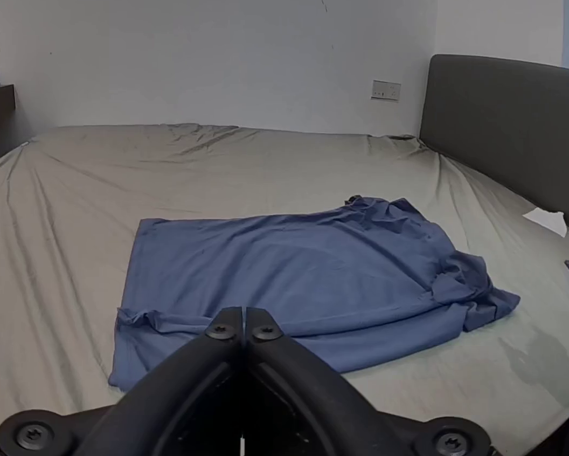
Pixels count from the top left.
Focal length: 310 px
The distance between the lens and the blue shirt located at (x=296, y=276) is 20.2 inches.
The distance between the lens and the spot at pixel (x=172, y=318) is 15.2 inches.
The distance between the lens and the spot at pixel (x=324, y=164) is 41.8 inches.
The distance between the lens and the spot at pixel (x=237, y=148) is 44.1 inches.
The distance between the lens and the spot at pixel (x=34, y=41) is 37.7 inches.
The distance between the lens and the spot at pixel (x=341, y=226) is 26.1 inches.
